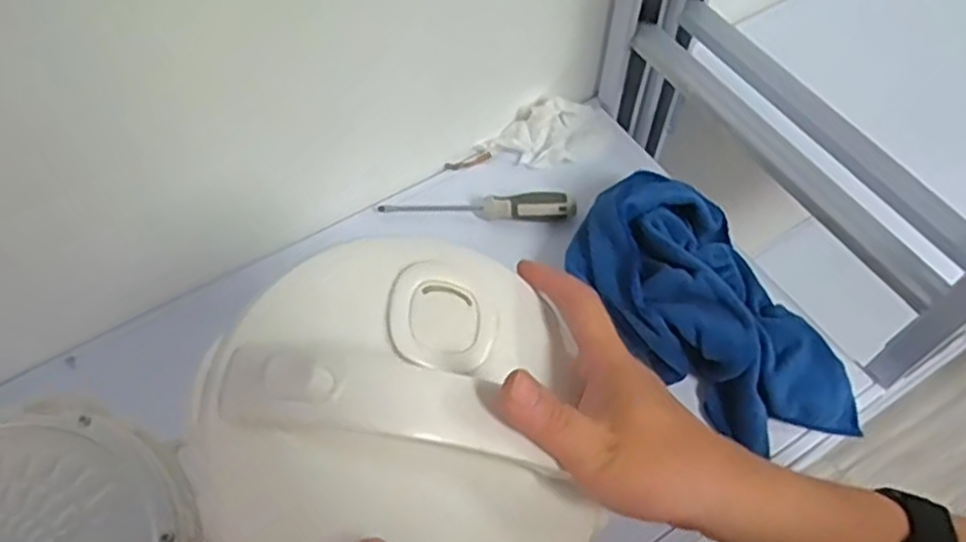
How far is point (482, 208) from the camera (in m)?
0.69
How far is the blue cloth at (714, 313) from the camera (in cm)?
60.6
